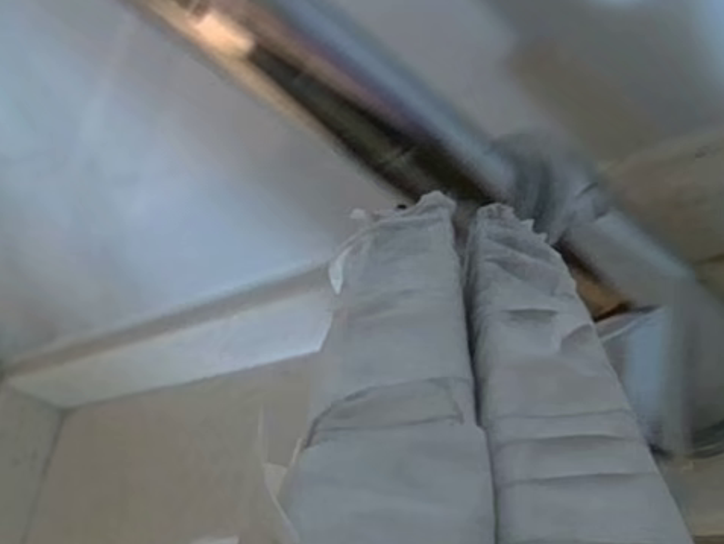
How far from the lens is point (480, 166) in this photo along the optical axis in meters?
0.205

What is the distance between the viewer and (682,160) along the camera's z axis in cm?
29.0

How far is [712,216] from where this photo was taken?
0.979 ft

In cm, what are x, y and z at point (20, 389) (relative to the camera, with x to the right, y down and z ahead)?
(-19.8, 6.8, 56.2)

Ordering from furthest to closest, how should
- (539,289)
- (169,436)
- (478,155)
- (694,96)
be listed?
1. (169,436)
2. (694,96)
3. (478,155)
4. (539,289)

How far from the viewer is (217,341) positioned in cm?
45.4

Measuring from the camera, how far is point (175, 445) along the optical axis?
19.15 inches

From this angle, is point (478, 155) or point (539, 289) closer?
point (539, 289)

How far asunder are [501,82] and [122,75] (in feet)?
0.387

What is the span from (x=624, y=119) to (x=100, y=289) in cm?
26.5

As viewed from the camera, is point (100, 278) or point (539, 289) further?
point (100, 278)

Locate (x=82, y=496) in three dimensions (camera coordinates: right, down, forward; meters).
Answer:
(-0.151, 0.122, 0.523)

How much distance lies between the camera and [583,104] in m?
0.282

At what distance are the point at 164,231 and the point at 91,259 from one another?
0.053 m

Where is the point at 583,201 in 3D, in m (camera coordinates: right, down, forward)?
(0.051, -0.016, 0.225)

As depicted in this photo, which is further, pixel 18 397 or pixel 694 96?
pixel 18 397

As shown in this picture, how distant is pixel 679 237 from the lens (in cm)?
31.0

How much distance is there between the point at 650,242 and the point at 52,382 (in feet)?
1.293

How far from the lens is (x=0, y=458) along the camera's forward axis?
21.67 inches

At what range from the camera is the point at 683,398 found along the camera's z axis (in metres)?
0.258

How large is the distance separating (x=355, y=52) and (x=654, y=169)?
143 millimetres

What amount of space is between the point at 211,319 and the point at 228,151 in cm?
12.7

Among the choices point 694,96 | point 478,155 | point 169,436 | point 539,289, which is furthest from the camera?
point 169,436
